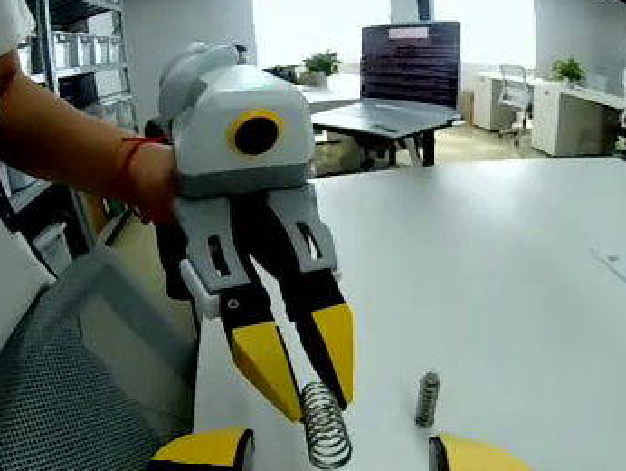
(1) The spring @ (326, 428) and the bare pin @ (426, 397): which of them is farther from the lens?
Solution: bare pin
(2) The spot at pixel (567, 374) and the spot at pixel (261, 162): which of them is farther from the lens?
Solution: spot at pixel (567, 374)
(3) The spot at pixel (55, 234) and the spot at pixel (413, 397): which of them is farther from the lens?
Solution: spot at pixel (55, 234)
